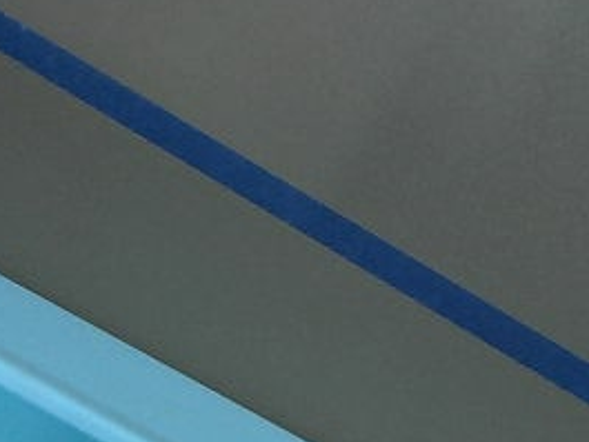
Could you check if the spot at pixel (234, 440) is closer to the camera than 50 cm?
Yes
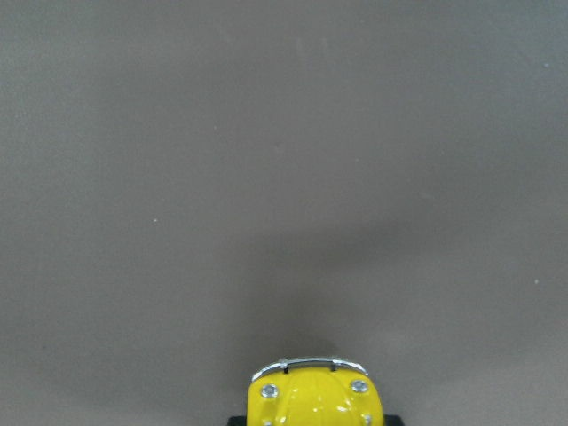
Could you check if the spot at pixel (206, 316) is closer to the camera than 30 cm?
Yes
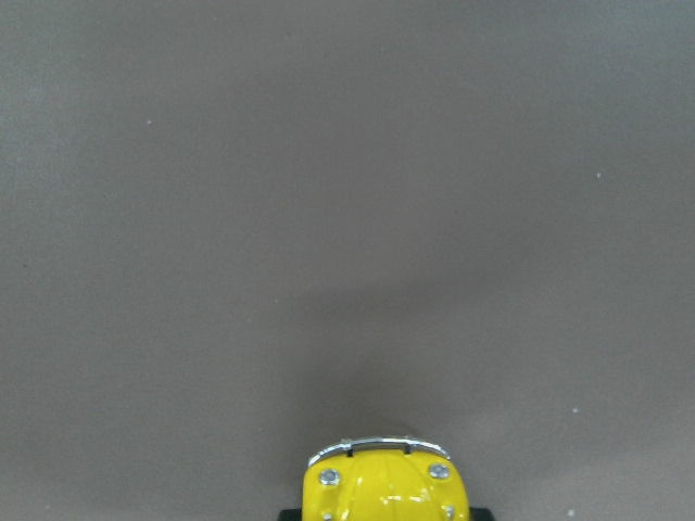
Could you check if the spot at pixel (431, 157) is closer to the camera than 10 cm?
No
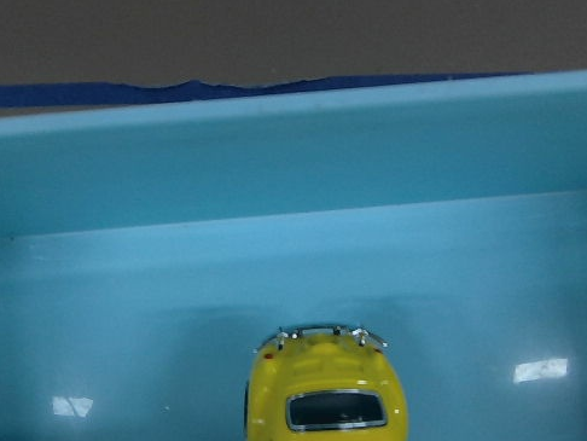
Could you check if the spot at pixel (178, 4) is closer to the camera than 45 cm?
Yes
